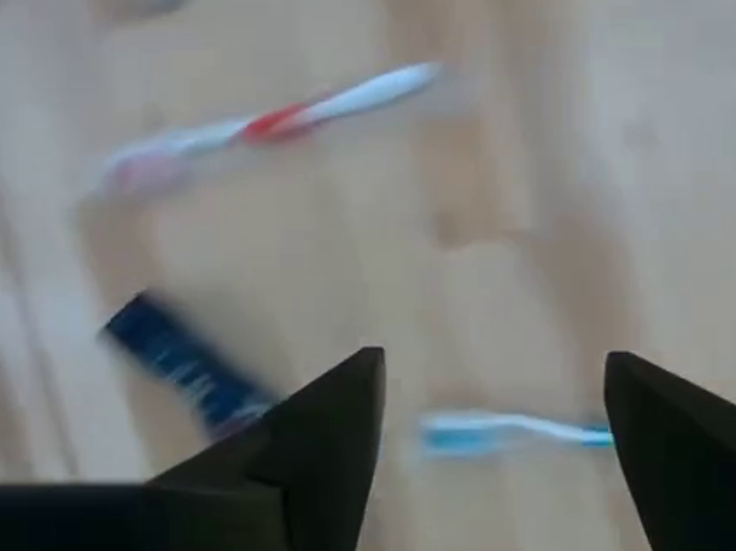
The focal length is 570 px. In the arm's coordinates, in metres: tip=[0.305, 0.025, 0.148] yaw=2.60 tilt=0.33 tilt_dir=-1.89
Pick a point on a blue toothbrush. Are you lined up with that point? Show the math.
Blue toothbrush: pixel (513, 430)
Going straight down, the gripper lands at: (491, 302)
Gap right in the picture ≈ 0.011 m
Gap up in the picture ≈ -0.062 m
Picture right, in the arm's axes = (cos(yaw), sin(yaw)) = (cos(2.60), sin(2.60)) = (-0.857, 0.516)
Picture up, in the arm's axes = (-sin(yaw), cos(yaw)) = (-0.516, -0.857)
Move = gap right × picture right + gap up × picture up = 0.011 × (-0.857, 0.516) + (-0.062) × (-0.516, -0.857) = (0.023, 0.059) m
New position = tip + move = (0.305, 0.025) + (0.023, 0.059) = (0.328, 0.084) m
Distance to move = √(0.023² + 0.059²) = 0.063 m
Lined up (within 0.02 m)? 0.063 ≥ 0.02, so no
